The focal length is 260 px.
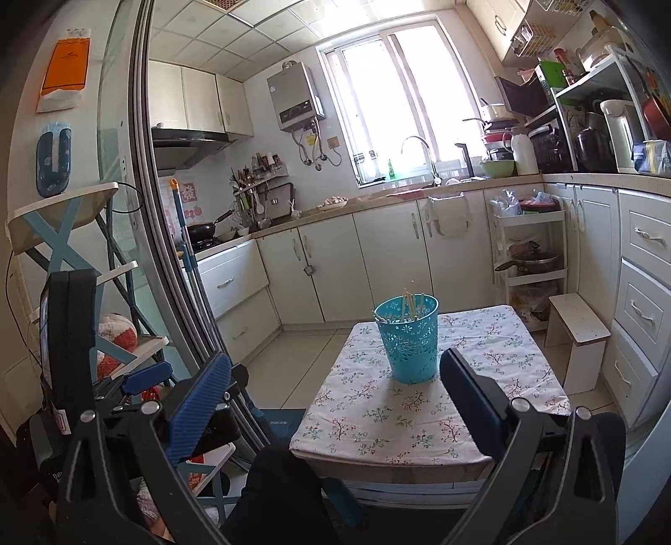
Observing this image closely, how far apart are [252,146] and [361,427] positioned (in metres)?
2.307

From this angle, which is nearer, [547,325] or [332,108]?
[547,325]

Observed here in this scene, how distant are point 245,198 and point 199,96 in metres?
1.001

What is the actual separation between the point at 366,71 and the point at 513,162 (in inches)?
53.24

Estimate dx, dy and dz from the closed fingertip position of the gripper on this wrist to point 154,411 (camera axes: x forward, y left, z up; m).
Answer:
(-0.067, 0.062, -0.007)

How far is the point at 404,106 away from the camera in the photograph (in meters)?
1.585

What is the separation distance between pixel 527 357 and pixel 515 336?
92mm

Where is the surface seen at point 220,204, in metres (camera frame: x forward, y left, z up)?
(2.094, 1.039, 0.691)

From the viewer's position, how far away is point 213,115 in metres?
1.527

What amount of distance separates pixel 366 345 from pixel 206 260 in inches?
40.44

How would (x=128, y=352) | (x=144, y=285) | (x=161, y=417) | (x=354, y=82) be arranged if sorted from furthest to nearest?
(x=354, y=82) > (x=144, y=285) > (x=128, y=352) > (x=161, y=417)

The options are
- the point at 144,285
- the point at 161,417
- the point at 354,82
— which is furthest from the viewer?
the point at 354,82

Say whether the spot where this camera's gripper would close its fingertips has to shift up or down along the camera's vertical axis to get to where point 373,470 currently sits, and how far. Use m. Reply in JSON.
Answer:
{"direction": "down", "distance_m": 0.275}

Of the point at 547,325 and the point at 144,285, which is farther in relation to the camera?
the point at 547,325

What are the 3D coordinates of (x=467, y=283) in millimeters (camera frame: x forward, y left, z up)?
(1314, -740, -15)

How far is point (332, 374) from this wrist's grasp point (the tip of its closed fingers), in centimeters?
51.0

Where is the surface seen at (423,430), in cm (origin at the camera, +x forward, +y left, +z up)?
(36.9, -15.0, -25.5)

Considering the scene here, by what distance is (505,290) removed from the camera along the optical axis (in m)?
1.057

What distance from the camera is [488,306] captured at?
51.62 inches

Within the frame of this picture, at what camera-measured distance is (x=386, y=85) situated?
5.116ft

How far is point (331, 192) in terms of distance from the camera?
196.1cm

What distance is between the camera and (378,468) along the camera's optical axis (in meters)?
0.333

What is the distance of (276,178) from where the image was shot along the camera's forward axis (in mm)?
2023

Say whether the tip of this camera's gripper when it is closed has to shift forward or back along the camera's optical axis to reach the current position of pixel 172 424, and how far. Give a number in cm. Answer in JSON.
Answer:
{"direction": "back", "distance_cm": 6.7}

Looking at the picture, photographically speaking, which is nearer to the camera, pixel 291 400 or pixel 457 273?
pixel 291 400

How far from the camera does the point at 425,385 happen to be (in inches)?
18.97

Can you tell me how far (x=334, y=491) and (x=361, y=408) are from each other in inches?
9.37
